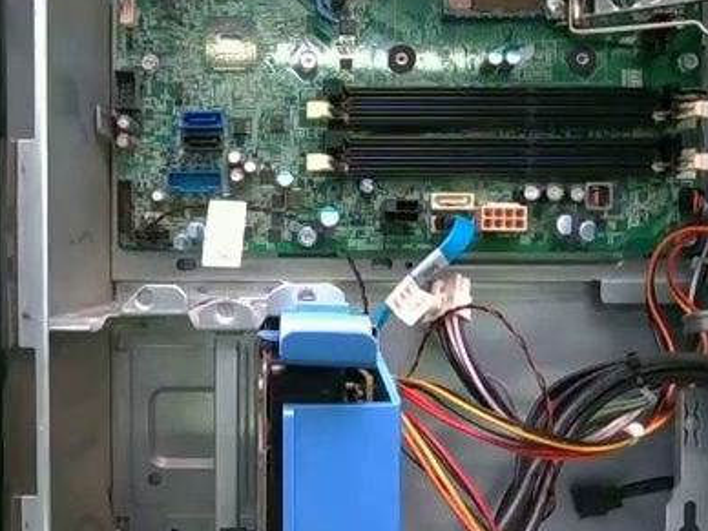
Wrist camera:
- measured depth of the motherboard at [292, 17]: 30.1 cm
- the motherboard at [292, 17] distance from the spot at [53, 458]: 21.2 cm
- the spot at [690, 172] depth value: 31.4 cm
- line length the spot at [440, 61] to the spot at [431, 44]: 0.8 cm
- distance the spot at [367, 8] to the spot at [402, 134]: 5.5 cm
